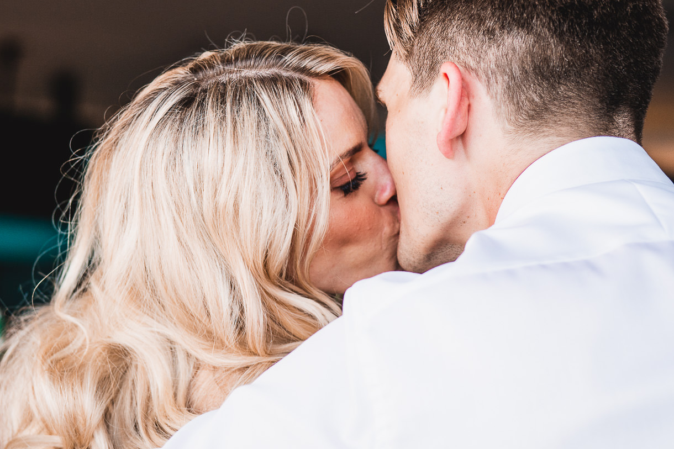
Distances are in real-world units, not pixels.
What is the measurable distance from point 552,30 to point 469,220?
0.27 meters

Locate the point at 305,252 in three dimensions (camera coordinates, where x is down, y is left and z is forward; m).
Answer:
(0.04, 0.05, 1.64)

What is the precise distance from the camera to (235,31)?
626 centimetres

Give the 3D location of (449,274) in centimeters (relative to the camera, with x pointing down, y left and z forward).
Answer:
(4, -10, 98)

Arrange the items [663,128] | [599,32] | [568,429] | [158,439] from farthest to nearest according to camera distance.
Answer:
[663,128], [158,439], [599,32], [568,429]

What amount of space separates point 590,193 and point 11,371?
3.39 ft

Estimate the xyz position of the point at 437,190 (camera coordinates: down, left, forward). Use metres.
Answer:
(-0.04, -0.13, 1.36)

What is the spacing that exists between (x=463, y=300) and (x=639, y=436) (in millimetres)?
188

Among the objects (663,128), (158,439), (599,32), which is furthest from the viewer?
(663,128)

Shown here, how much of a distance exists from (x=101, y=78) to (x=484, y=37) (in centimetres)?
657

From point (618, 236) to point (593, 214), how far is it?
0.15 feet

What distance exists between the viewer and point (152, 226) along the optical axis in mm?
1618

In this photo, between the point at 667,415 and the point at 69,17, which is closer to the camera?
the point at 667,415

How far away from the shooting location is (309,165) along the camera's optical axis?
1.61m

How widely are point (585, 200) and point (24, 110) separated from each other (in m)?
6.85

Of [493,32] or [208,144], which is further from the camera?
[208,144]

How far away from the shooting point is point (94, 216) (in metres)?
1.80

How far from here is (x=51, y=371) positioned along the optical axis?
1.55 meters

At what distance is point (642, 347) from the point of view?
0.95 metres

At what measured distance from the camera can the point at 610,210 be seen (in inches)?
42.0

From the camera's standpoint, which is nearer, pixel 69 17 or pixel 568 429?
pixel 568 429

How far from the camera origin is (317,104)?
165cm

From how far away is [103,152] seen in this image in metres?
1.80
